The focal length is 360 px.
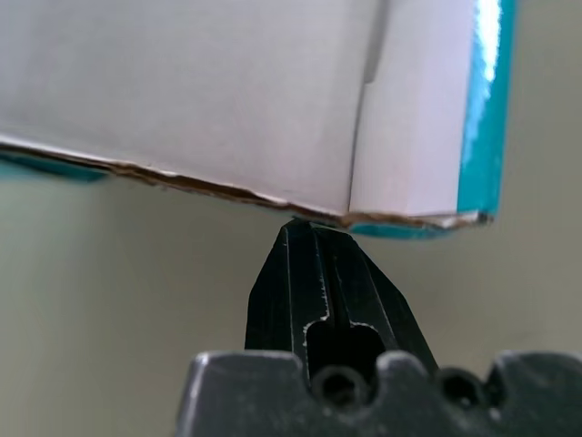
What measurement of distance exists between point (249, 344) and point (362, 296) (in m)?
0.022

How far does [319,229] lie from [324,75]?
0.063 meters

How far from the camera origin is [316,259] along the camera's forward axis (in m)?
0.070

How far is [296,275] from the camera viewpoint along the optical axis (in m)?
0.066

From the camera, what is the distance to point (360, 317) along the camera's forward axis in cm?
6.2

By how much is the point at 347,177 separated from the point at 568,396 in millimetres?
80

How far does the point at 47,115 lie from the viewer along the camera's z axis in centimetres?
9.4

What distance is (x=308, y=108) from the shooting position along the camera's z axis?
0.119 m

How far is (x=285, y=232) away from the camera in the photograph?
0.271 feet

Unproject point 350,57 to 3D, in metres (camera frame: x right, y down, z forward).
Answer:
(0.021, -0.055, 0.125)

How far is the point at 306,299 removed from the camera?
0.205ft

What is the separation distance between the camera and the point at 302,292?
63 millimetres

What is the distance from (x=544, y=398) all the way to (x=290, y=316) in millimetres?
36

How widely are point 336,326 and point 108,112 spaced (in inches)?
3.21

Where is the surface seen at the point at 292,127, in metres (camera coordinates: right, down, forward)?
(0.001, -0.029, 0.116)

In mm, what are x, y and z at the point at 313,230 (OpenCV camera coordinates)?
(5, 3, 82)

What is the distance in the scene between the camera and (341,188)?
11.3 centimetres
